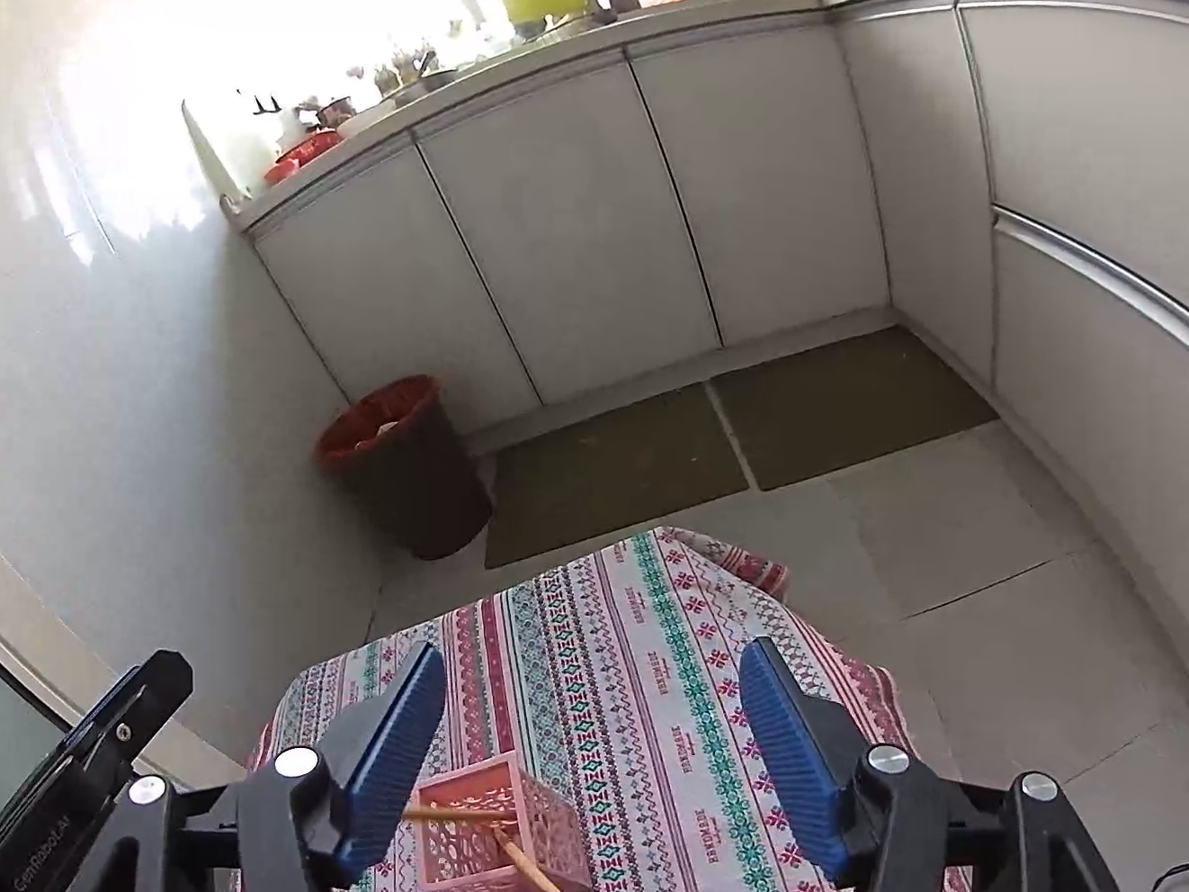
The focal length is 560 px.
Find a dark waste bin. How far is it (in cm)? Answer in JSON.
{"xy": [396, 448], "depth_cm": 92.1}
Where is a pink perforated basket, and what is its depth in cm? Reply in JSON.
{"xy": [466, 862], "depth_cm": 29.2}
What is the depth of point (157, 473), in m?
0.60
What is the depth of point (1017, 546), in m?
0.63
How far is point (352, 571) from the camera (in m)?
1.00
